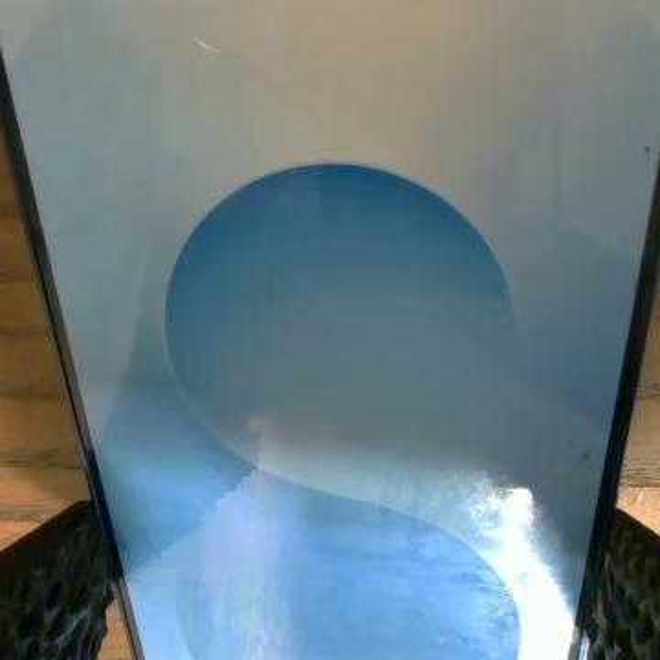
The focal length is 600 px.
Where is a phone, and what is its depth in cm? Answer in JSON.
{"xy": [345, 184], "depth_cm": 7.2}
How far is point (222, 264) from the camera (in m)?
0.076
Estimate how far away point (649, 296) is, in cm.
7.8
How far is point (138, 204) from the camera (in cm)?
7.4
